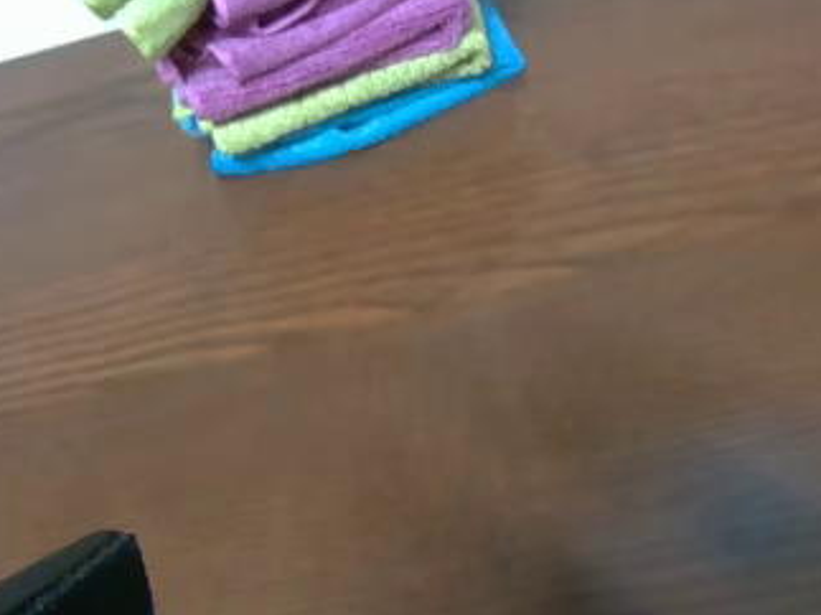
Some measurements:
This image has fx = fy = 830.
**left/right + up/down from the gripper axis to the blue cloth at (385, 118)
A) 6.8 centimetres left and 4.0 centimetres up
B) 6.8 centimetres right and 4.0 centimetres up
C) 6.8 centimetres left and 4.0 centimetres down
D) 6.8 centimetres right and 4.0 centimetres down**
C)

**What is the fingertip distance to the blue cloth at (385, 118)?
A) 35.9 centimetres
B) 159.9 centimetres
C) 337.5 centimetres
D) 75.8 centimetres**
A)

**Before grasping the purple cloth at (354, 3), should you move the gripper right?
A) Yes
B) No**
B)

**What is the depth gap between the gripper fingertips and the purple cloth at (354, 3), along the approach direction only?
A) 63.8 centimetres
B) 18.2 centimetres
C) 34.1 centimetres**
C)

